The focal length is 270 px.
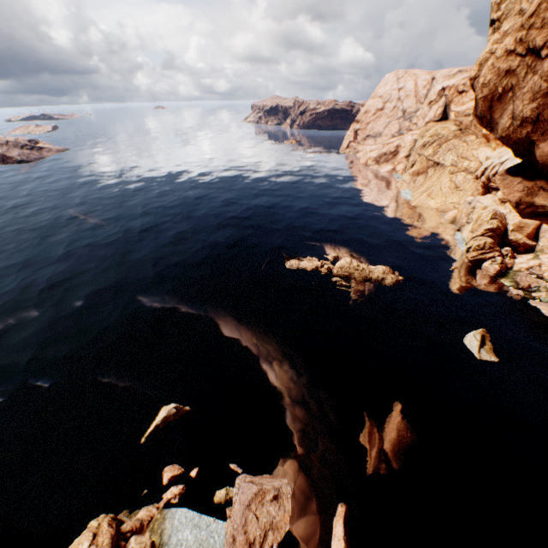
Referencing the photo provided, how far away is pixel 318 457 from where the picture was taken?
22.1 metres

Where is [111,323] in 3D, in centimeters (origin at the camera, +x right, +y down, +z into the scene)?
(-2054, 623, 3469)

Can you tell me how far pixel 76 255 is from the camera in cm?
4850

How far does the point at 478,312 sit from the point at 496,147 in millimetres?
46584

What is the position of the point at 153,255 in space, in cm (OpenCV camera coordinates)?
(-2114, -324, 4816)

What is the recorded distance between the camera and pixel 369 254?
1874 inches

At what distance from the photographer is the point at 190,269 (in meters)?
44.5

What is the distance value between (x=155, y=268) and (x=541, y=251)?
59.1 metres

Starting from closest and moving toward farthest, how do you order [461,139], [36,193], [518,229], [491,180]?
[518,229], [491,180], [461,139], [36,193]

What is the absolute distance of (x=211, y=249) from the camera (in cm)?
4962

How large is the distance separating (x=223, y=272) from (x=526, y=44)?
38.0m

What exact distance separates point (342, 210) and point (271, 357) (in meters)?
44.6

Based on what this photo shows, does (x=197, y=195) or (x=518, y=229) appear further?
(x=197, y=195)

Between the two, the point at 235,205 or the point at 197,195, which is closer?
the point at 235,205

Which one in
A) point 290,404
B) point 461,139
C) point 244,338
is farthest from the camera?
point 461,139

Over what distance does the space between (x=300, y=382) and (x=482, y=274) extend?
3489 cm

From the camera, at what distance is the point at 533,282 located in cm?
3878

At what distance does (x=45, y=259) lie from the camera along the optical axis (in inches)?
1868

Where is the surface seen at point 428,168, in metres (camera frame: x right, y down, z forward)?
(39.66, -27.14, 70.31)

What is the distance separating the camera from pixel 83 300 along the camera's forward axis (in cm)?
3834

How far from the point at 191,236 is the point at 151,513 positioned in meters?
42.9

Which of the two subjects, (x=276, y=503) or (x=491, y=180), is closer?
(x=276, y=503)

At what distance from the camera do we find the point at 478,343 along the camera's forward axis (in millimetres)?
30375
